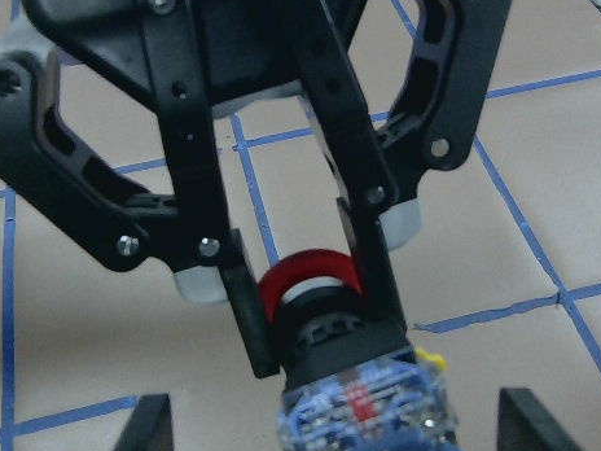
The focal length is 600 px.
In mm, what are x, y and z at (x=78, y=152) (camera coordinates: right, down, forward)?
(-57, -19, 154)

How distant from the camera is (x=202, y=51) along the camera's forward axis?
135 mm

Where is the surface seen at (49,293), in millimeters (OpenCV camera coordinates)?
(-225, 61, 541)

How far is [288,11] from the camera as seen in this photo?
0.431 ft

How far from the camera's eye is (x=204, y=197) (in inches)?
5.88

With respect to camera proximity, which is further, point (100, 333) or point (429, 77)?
point (100, 333)

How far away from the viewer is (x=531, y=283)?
1.779 ft

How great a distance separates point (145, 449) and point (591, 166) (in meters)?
0.595

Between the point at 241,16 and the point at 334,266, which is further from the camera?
the point at 334,266

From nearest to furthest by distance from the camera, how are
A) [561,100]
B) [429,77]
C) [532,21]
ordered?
[429,77] < [561,100] < [532,21]

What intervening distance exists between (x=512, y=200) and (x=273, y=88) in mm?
497

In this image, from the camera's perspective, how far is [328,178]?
1.989 feet

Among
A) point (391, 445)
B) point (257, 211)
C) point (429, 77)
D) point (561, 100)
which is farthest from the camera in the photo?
point (561, 100)

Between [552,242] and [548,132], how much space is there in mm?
137

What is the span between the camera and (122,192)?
0.529 feet

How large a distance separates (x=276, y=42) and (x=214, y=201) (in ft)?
0.137

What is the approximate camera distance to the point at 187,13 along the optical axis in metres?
0.129

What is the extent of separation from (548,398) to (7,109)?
471mm

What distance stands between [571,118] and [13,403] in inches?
23.75

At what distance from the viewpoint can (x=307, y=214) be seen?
22.99 inches

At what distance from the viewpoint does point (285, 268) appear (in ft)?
0.603

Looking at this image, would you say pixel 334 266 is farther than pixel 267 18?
Yes

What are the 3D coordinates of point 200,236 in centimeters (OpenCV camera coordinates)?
(-2.6, 0.3, 15.4)
